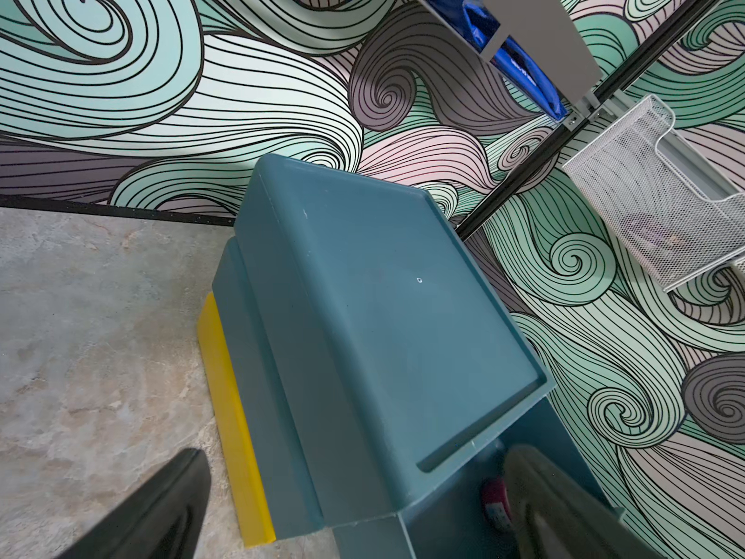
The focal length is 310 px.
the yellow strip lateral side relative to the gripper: Left.
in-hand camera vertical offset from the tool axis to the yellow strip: 7.3 inches down.
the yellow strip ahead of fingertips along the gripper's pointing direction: 3.2 inches.
